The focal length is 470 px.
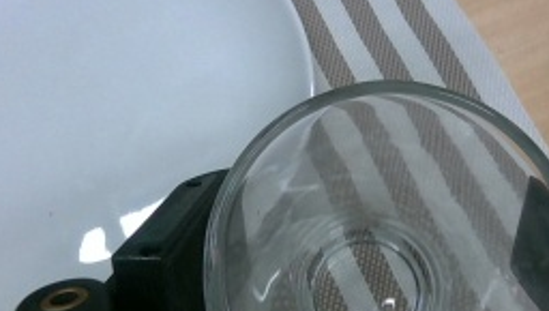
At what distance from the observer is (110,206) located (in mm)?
202

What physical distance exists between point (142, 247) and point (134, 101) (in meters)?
0.151

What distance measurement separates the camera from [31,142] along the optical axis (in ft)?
0.712

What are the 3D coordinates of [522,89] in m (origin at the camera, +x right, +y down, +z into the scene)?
(0.108, -0.029, 0.193)

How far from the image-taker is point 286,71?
7.75 inches

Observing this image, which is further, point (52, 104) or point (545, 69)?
point (52, 104)

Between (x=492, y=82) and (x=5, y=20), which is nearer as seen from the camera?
(x=492, y=82)

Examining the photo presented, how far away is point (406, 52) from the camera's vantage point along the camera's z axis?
20.7 cm

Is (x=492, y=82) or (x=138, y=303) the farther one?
(x=492, y=82)

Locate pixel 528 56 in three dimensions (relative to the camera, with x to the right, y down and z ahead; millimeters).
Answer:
(114, -45, 198)

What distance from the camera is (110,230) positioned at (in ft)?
0.649

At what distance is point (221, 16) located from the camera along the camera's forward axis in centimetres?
22.1

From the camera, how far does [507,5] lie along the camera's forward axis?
0.208 metres

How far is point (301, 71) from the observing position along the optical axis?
19.2 centimetres

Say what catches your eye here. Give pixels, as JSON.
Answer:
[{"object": "clear drinking glass", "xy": [397, 262]}]

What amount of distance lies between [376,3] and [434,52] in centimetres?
3.7

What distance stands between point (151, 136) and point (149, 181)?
2.0cm

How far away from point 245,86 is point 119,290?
0.141 metres
